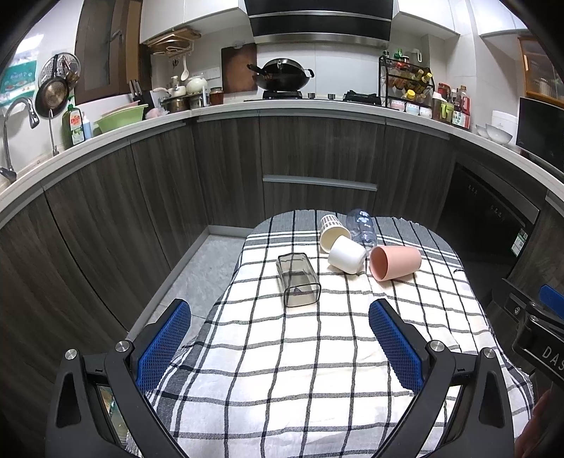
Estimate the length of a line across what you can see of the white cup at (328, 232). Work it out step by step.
True size ~ 6.0 cm
Edges: (319, 238), (342, 224)
Size in the image = sqrt((342 - 319)**2 + (238 - 224)**2) = 27 px
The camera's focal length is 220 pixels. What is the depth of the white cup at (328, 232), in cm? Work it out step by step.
Distance from the camera = focal length * true size / size in the image = 220 * 6.0 / 27 = 48.9 cm
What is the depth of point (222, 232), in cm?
135.0
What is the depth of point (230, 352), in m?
0.291
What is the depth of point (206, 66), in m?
1.165
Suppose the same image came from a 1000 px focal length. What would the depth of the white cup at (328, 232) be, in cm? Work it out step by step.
Distance from the camera = focal length * true size / size in the image = 1000 * 6.0 / 27 = 222.2 cm
